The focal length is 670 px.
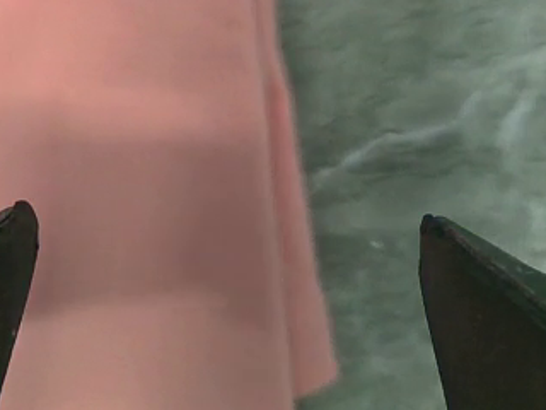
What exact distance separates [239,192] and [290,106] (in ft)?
0.122

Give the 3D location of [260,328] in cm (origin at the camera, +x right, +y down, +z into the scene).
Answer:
(-0.4, 3.6, 19.8)

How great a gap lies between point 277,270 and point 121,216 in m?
0.048

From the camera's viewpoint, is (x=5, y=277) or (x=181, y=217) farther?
(x=181, y=217)

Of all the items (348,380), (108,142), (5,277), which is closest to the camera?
(5,277)

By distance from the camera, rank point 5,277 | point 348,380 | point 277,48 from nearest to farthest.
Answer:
1. point 5,277
2. point 277,48
3. point 348,380

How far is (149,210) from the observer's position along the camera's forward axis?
18.6 centimetres

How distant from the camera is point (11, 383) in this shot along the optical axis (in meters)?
0.184

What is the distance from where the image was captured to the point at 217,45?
0.183m

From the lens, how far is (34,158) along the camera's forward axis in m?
0.182

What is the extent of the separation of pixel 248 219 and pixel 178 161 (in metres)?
0.026

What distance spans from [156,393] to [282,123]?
0.087m

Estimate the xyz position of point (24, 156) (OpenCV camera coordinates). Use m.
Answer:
(-0.069, -0.013, 0.182)

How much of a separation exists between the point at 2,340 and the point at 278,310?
0.286ft

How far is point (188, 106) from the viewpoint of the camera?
0.603ft

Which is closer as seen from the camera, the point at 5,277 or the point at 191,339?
the point at 5,277

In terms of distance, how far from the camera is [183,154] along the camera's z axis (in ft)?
0.607

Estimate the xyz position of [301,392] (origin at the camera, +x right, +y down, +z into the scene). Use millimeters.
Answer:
(9, 59, 218)

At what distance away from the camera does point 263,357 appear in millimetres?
199

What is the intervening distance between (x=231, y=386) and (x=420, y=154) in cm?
9.5

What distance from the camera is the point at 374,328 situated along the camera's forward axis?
0.760 ft

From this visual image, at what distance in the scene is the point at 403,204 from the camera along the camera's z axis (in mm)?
223

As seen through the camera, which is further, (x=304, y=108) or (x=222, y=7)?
(x=304, y=108)
